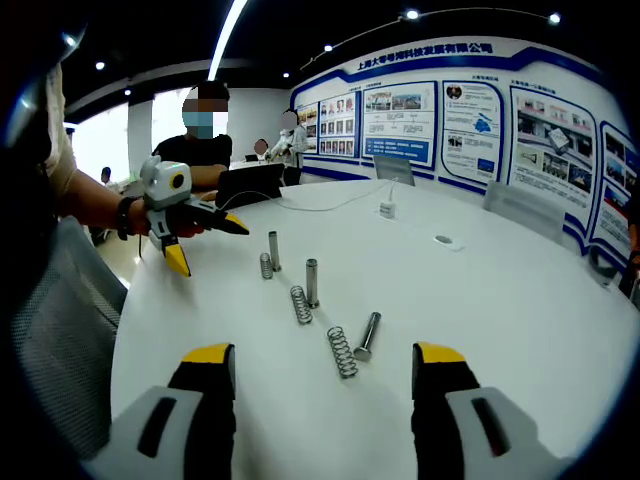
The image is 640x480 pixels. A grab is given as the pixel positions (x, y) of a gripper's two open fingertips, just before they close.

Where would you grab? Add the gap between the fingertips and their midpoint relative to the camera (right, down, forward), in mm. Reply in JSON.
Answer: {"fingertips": [[287, 288], [335, 282]], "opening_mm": 53, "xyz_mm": [-13, 43, 226]}

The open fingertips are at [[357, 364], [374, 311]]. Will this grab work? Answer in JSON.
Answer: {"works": true}

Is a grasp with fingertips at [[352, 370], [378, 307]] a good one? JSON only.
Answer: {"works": true}

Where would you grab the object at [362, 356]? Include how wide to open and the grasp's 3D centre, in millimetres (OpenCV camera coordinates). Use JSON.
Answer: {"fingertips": [[354, 331], [385, 339]], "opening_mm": 32, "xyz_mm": [45, 88, 192]}

